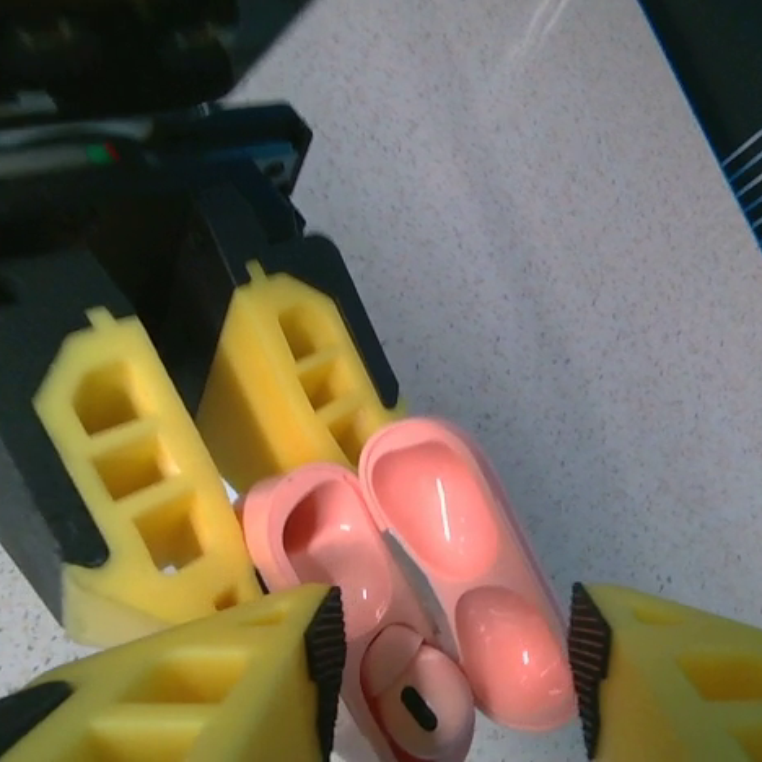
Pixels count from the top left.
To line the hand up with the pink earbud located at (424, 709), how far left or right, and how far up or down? 5 millimeters left, then 24 millimeters down
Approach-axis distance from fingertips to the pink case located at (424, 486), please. 22 millimeters
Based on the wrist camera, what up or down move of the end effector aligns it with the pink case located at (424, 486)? 7 millimeters up
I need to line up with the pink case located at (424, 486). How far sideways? 5 millimeters left
